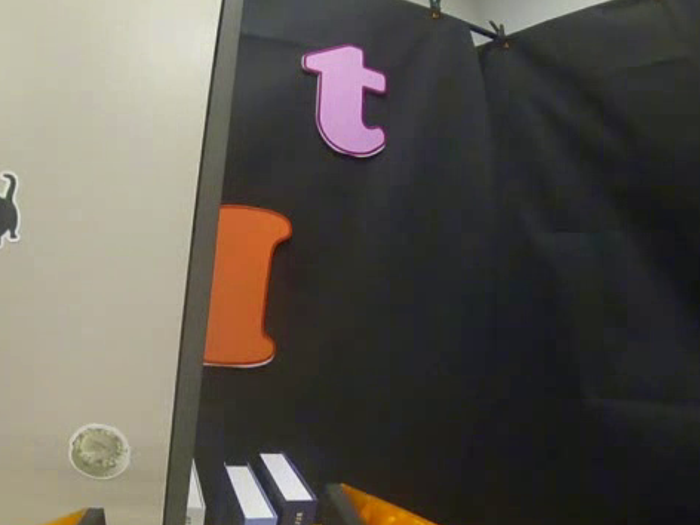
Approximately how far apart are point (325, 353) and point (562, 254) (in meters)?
0.540

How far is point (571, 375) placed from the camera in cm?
85.2

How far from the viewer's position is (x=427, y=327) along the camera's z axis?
0.950m

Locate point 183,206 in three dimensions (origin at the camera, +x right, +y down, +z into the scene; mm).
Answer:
(-115, -46, 318)

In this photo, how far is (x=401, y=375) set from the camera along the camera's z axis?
921 millimetres

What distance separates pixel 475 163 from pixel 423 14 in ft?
1.521

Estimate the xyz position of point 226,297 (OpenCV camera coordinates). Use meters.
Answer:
(-0.214, 0.069, 0.807)

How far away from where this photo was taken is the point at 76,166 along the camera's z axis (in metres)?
0.284

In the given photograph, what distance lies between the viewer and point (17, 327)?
0.259 meters

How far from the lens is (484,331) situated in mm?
997

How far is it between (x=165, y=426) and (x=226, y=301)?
0.512 m

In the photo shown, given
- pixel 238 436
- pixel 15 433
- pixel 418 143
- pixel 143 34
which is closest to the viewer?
pixel 15 433

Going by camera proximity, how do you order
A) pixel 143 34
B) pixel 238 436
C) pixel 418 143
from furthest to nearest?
pixel 418 143 > pixel 238 436 > pixel 143 34

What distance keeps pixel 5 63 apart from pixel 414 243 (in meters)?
0.802

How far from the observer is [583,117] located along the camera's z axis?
930 millimetres

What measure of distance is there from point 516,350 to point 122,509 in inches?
33.17

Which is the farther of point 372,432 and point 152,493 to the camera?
point 372,432

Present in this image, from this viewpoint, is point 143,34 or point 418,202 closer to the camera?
point 143,34

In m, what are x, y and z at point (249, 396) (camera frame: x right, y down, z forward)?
(-0.173, 0.274, 0.812)

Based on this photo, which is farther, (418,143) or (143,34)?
(418,143)

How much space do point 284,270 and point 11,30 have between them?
2.131ft

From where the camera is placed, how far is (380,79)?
97.9 centimetres

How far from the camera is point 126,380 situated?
0.293m
